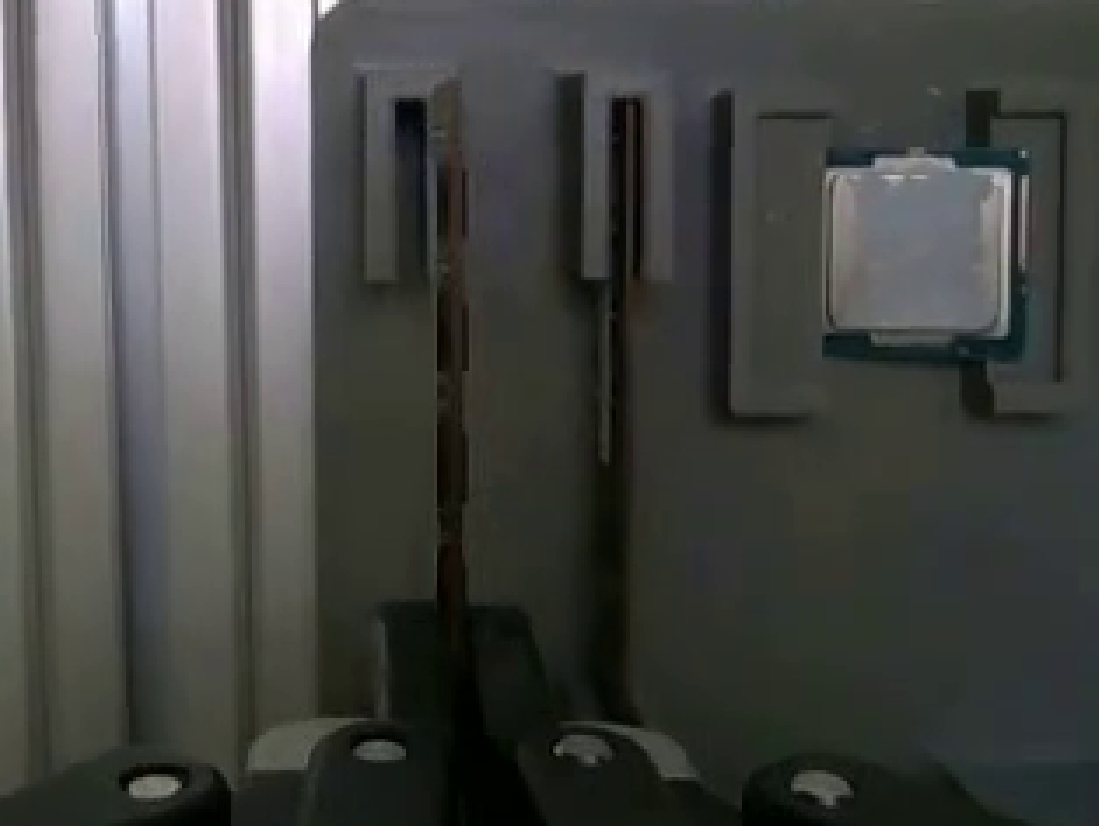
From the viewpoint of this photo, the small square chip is 241 millimeters away.
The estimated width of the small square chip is 33 millimeters.
